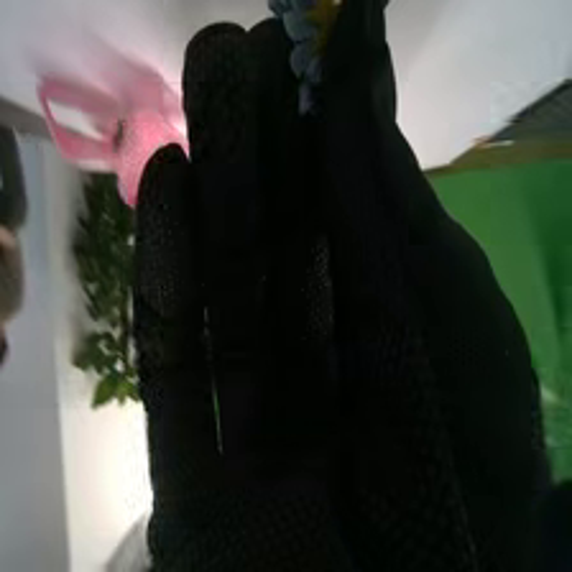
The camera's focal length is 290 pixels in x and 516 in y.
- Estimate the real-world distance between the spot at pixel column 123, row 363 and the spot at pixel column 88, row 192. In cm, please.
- 96.6cm
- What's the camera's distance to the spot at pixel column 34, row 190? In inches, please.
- 95.0in
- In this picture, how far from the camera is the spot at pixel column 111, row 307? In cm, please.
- 273.2cm
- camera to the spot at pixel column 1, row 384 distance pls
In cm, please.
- 238.8cm
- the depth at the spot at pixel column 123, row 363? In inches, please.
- 108.9in
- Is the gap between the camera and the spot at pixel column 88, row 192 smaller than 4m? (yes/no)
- yes
